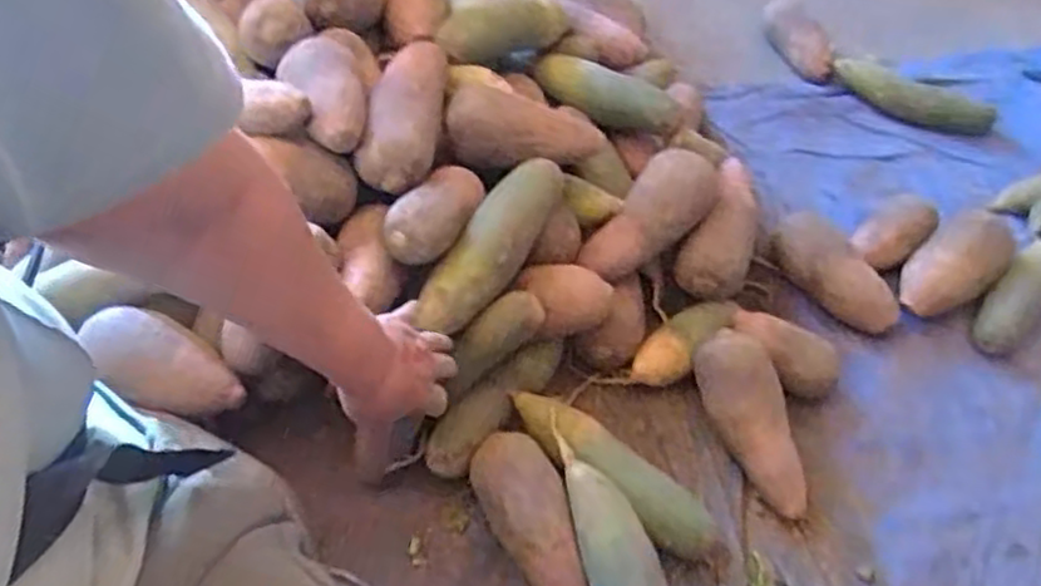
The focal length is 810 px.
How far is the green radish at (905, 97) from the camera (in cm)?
112.7
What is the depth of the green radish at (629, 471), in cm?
73.1
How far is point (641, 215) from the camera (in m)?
0.804
